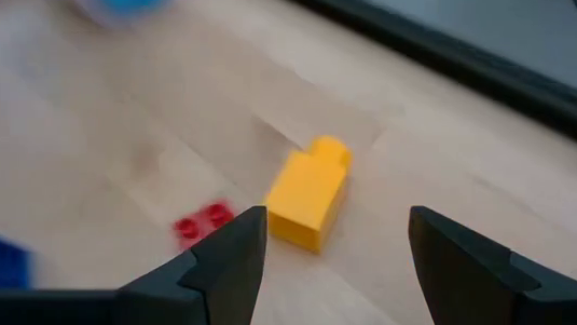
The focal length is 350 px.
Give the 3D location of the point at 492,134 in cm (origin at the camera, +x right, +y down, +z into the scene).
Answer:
(13.0, -1.8, 21.6)

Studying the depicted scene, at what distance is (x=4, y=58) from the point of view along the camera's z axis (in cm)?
31.3

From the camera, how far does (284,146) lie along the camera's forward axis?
0.752ft

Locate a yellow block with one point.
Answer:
(308, 195)

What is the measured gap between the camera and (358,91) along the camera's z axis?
9.81 inches

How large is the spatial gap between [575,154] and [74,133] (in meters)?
0.330

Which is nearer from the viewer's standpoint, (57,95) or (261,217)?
(261,217)

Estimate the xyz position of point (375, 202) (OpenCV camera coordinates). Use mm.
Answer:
(51, 23, 200)

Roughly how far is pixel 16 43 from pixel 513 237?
419 mm

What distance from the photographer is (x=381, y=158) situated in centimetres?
21.6

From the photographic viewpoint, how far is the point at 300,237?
178 millimetres

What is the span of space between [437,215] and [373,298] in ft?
0.304

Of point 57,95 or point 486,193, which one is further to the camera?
point 57,95

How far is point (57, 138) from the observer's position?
253 mm

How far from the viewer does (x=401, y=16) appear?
0.264m

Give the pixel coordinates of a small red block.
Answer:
(203, 222)

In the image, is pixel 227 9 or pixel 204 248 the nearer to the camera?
pixel 204 248

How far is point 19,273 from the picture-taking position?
186 millimetres

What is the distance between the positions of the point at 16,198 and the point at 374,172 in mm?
226
